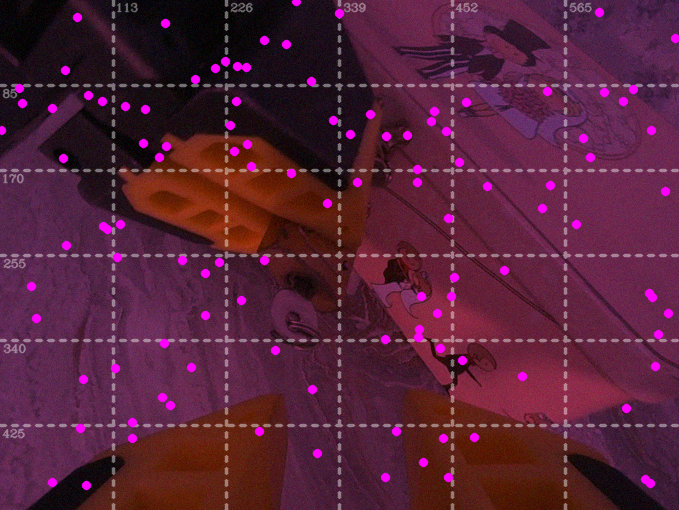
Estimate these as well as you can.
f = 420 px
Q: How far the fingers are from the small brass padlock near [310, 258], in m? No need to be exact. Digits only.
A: 0.04
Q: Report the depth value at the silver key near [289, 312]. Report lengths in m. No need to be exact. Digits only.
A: 0.11
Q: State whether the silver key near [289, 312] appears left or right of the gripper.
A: left
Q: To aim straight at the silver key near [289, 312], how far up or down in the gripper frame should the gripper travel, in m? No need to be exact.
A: up 0.01
